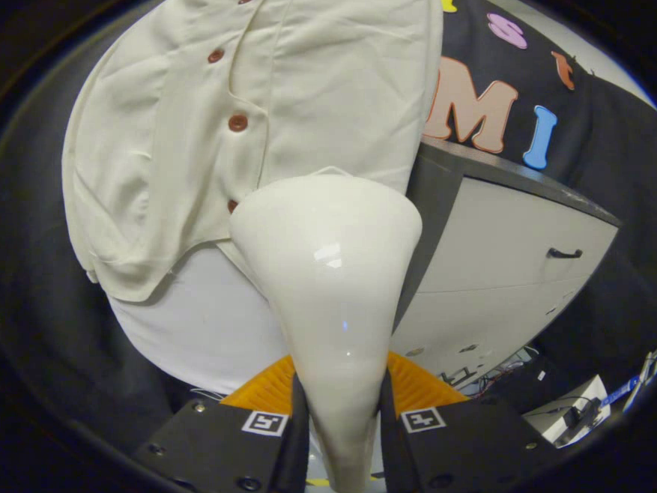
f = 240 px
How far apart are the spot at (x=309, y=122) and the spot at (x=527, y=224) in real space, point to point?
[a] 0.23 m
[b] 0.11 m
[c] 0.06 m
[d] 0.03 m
a
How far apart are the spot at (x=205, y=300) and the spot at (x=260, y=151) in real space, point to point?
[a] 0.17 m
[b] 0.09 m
a
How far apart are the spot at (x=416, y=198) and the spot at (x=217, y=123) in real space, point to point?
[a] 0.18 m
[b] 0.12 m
a
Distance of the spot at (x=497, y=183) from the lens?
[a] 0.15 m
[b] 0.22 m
a
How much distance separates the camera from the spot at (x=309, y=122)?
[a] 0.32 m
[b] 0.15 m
b
